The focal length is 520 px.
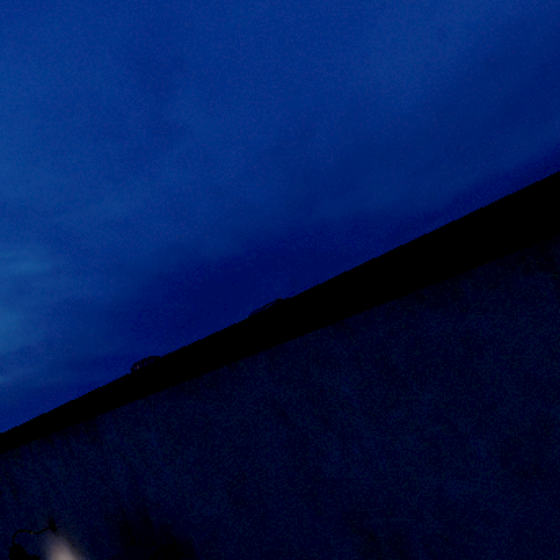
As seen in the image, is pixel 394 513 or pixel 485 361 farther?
pixel 394 513

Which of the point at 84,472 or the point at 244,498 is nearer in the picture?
the point at 244,498

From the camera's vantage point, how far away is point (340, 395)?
11.2ft

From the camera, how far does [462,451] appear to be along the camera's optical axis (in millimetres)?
2861

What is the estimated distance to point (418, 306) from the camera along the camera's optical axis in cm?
298

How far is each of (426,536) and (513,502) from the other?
2.16ft

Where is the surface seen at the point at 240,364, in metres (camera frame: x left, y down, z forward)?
(0.30, 0.68, 4.05)

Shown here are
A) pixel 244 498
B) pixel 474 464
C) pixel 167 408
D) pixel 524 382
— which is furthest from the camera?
pixel 167 408

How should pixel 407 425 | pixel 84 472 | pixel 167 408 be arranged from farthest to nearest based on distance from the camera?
pixel 84 472
pixel 167 408
pixel 407 425

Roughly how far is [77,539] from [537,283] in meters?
6.51

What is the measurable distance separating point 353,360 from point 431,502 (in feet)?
3.30

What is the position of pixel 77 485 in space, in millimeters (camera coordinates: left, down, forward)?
(2485, 2556, 6298)

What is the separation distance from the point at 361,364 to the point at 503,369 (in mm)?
905

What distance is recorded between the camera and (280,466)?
3.88 m

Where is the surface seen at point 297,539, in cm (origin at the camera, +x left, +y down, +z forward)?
(-14, 203, 384)

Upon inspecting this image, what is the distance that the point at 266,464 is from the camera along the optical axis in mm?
3980

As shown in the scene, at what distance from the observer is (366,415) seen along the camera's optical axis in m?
3.29

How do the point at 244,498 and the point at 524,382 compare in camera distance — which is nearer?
the point at 524,382

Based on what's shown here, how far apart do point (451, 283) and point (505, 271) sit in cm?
30

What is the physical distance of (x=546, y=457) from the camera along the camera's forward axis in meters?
2.55

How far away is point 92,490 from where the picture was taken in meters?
6.05

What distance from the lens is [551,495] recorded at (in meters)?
2.54

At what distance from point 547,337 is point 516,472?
2.54 ft
